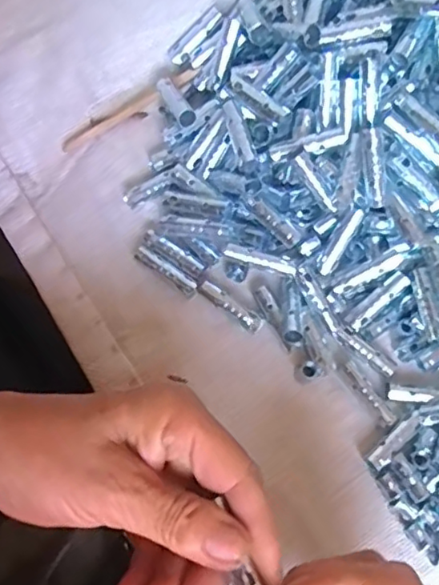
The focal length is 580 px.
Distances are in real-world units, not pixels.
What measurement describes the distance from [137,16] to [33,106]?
0.077 m

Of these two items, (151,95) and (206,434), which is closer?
(206,434)

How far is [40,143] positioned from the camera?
0.345m

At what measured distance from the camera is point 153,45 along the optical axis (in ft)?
1.150

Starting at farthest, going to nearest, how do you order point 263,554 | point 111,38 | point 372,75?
point 111,38 → point 372,75 → point 263,554

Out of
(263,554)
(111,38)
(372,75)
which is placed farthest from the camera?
(111,38)

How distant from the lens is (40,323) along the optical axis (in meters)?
0.477

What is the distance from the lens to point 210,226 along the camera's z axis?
310 mm

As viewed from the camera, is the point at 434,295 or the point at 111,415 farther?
the point at 434,295

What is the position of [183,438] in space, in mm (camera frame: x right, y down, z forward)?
(-14, 56, 223)

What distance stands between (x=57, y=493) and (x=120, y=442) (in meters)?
0.028

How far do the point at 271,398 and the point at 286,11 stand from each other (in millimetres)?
212

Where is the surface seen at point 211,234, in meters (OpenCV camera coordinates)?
(-0.004, -0.031, 0.313)

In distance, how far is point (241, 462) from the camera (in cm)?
22.1

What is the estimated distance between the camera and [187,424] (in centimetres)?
22.3

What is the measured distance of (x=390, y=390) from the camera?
30.5 centimetres

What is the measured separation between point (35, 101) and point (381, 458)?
0.886ft

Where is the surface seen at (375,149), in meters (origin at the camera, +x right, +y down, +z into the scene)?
(0.076, -0.070, 0.286)

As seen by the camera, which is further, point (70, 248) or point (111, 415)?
point (70, 248)

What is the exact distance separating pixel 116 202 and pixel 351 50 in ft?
0.494

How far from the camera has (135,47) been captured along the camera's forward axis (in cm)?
34.6

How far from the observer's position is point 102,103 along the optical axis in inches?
13.99

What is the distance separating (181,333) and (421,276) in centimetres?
13.0
